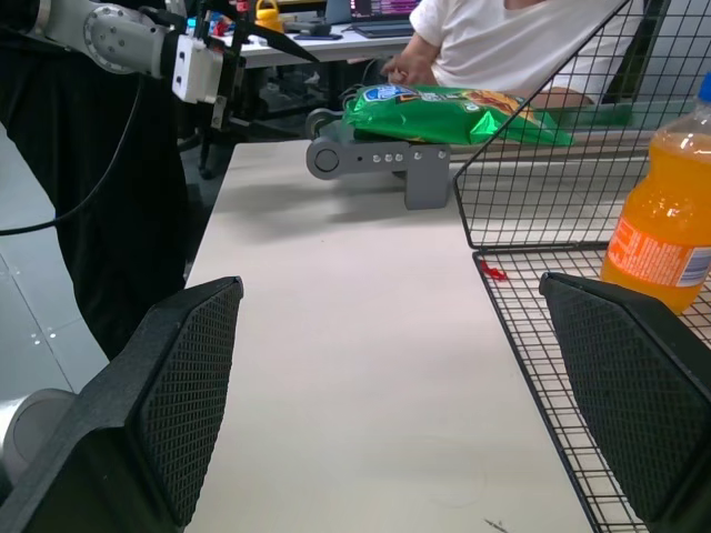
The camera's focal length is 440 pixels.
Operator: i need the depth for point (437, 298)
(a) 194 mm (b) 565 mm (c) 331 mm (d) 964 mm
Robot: (c)
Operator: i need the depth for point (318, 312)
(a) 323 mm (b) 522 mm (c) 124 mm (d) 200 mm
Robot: (a)
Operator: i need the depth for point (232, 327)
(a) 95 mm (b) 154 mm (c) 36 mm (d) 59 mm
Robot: (a)
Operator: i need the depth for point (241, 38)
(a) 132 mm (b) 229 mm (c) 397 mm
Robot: (c)
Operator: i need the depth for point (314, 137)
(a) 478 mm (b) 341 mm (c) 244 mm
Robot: (a)
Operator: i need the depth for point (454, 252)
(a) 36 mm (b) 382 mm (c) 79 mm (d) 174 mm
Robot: (b)
